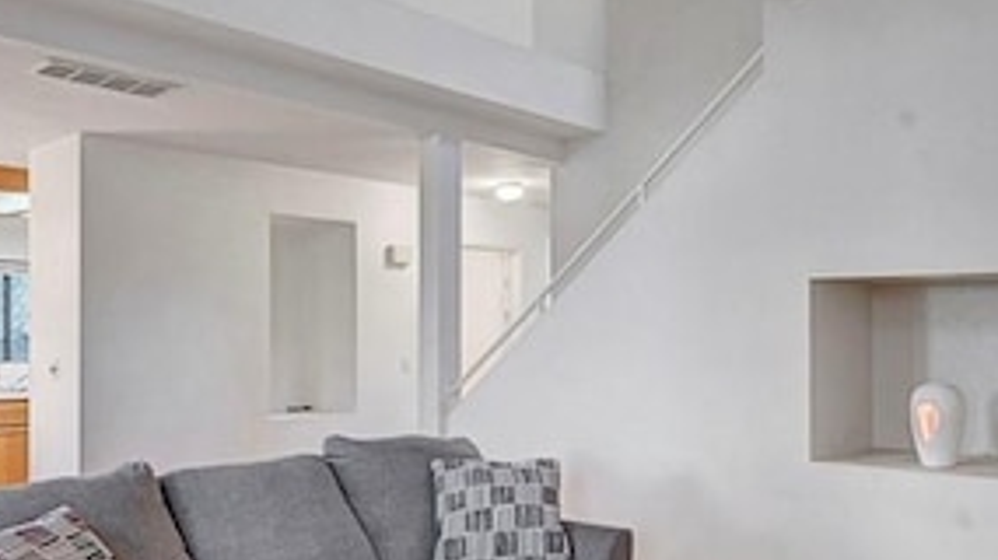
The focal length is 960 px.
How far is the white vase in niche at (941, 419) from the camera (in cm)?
357.2
